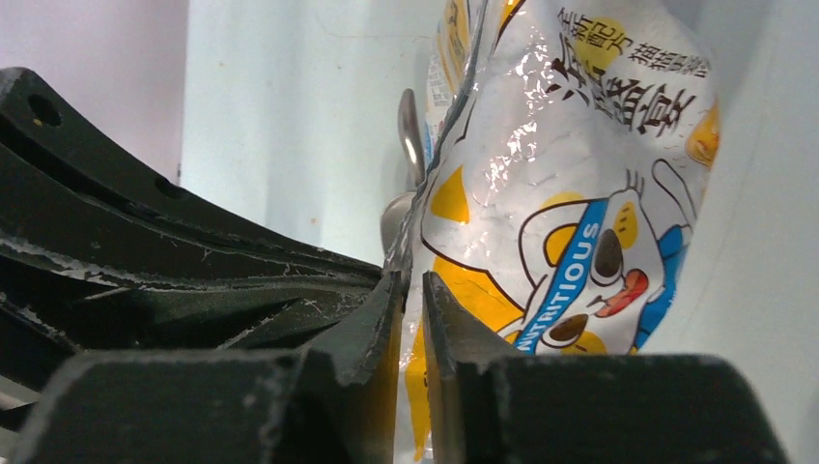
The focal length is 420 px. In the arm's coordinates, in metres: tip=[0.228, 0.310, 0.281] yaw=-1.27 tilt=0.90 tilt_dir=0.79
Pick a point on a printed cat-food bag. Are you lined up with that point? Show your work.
Printed cat-food bag: pixel (576, 137)
Spot straight below the gripper: (423, 276)
Offset right in the picture ≈ 0.048 m
Offset up in the picture ≈ 0.052 m
Picture right, in the arm's axes = (cos(yaw), sin(yaw)) = (cos(-1.27), sin(-1.27)) = (0.296, -0.955)
Picture up, in the arm's axes = (-sin(yaw), cos(yaw)) = (0.955, 0.296)
Move = offset right × picture right + offset up × picture up = 0.048 × (0.296, -0.955) + 0.052 × (0.955, 0.296) = (0.064, -0.030) m
Goal = tip + move = (0.228, 0.310) + (0.064, -0.030) = (0.292, 0.280) m
Length of the move = √(0.064² + (-0.030)²) = 0.071 m
Lined up (within 0.02 m)? 0.071 ≥ 0.02, so no
